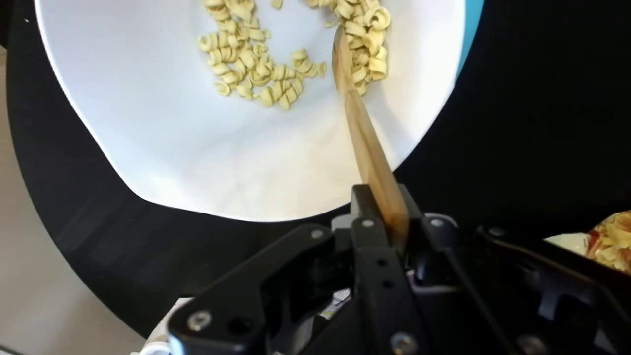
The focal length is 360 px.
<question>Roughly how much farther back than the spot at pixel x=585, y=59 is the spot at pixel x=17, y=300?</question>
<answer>30cm</answer>
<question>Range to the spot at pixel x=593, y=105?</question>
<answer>41cm</answer>
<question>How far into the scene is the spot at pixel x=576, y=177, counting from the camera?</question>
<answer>46cm</answer>
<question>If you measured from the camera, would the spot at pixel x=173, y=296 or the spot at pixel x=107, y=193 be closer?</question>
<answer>The spot at pixel x=107, y=193</answer>
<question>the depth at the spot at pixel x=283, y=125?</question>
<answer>40cm</answer>
